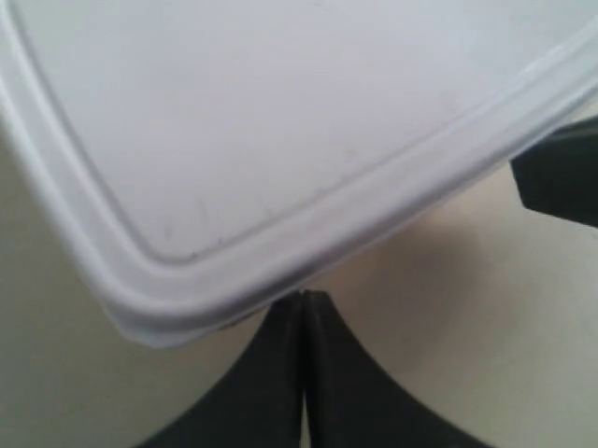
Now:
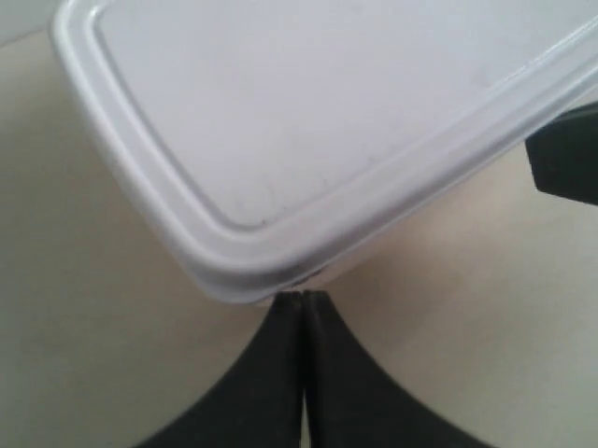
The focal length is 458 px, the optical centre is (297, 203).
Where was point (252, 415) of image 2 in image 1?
on the gripper
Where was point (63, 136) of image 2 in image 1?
out of view
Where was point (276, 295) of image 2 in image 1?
on the gripper
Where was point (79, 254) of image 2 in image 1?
out of view
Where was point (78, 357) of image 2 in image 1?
out of view
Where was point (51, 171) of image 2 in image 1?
out of view
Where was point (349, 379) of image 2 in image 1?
on the gripper
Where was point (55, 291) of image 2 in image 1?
out of view
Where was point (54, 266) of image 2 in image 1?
out of view
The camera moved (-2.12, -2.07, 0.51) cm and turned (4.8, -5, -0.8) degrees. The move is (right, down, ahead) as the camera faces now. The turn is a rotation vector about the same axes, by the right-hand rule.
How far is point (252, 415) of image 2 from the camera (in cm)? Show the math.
Same point in image 1: it moves with the camera, so can't triangulate
Depth ≈ 6.5 cm
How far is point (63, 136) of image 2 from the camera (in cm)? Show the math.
Same point in image 1: out of view, so can't triangulate
Depth ≈ 21.4 cm
